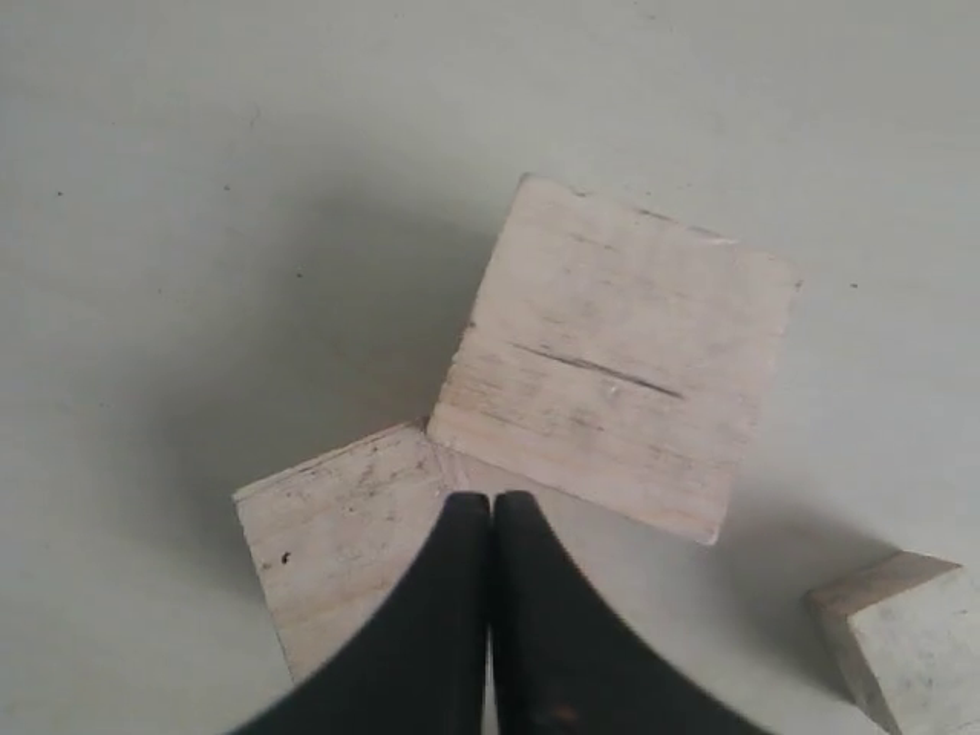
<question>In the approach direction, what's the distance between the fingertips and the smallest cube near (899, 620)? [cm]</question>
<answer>7.6 cm</answer>
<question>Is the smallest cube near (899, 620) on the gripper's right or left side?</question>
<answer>right</answer>
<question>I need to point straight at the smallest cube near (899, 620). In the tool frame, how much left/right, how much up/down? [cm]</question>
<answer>11.9 cm to the right and 8.0 cm down</answer>
